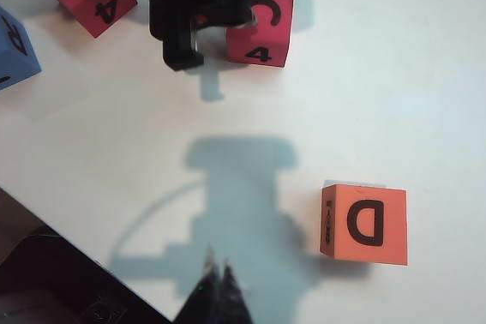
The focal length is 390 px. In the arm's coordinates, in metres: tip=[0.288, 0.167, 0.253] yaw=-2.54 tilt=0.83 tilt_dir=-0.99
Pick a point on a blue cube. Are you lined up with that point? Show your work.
Blue cube: pixel (6, 57)
Spot straight below the gripper: (238, 247)
Error right in the image ≈ -0.181 m
Error up in the image ≈ 0.137 m
Image right, in the arm's axes = (cos(yaw), sin(yaw)) = (cos(-2.54), sin(-2.54)) = (-0.824, -0.566)
Image up, in the arm's axes = (-sin(yaw), cos(yaw)) = (0.566, -0.824)
Move = error right · image right + error up · image up = -0.181 · (-0.824, -0.566) + 0.137 · (0.566, -0.824) = (0.227, -0.010) m
New position = tip + move = (0.288, 0.167) + (0.227, -0.010) = (0.515, 0.157) m
Distance to move = √(0.227² + (-0.010)²) = 0.227 m
Lined up (within 0.02 m)? 0.227 ≥ 0.02, so no
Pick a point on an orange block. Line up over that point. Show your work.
Orange block: pixel (364, 219)
Spot straight below the gripper: (238, 247)
Error right in the image ≈ 0.089 m
Error up in the image ≈ 0.023 m
Image right, in the arm's axes = (cos(yaw), sin(yaw)) = (cos(-2.54), sin(-2.54)) = (-0.824, -0.566)
Image up, in the arm's axes = (-sin(yaw), cos(yaw)) = (0.566, -0.824)
Move = error right · image right + error up · image up = 0.089 · (-0.824, -0.566) + 0.023 · (0.566, -0.824) = (-0.060, -0.069) m
New position = tip + move = (0.288, 0.167) + (-0.060, -0.069) = (0.228, 0.098) m
Distance to move = √((-0.060)² + (-0.069)²) = 0.091 m
Lined up before the move (within 0.02 m)? 0.091 ≥ 0.02, so no
